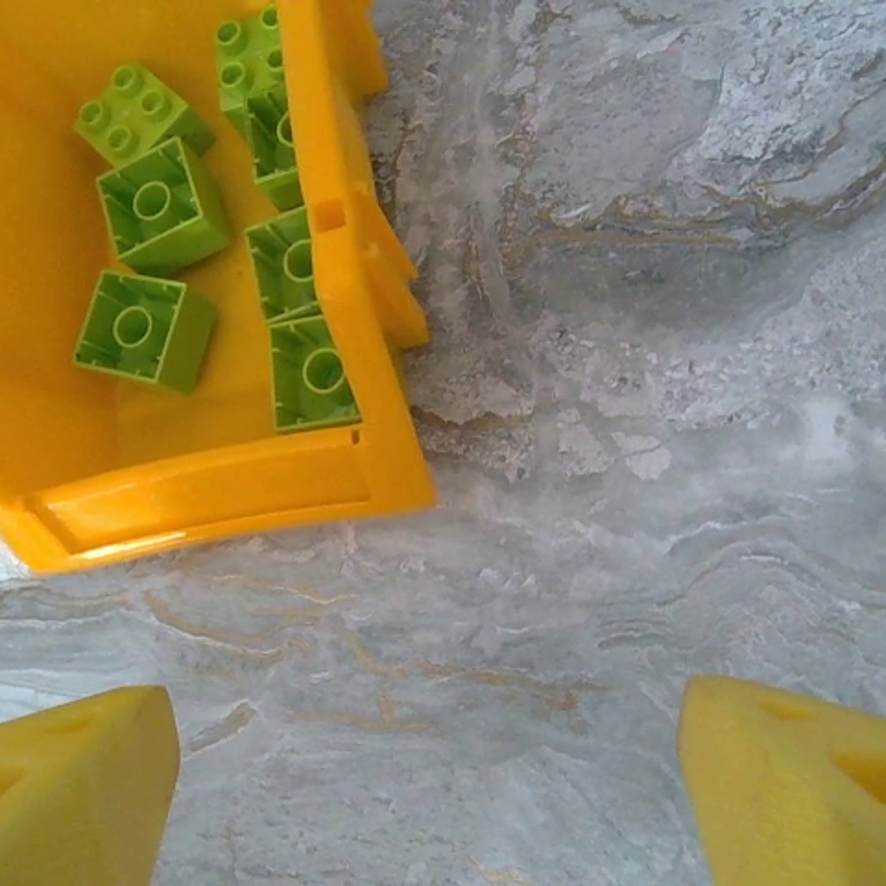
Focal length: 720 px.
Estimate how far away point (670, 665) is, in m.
0.189
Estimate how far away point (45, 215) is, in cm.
22.5
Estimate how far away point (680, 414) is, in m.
0.199
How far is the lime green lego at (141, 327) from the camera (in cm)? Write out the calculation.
Real size ≈ 3.6 cm
Edge pixels: (90, 313), (207, 346)
Size in pixels = sqrt((207 - 90)^2 + (346 - 313)^2) = 122 px
Depth = focal length * real size / size in pixels = 720 * 3.6 / 122 = 21.2 cm
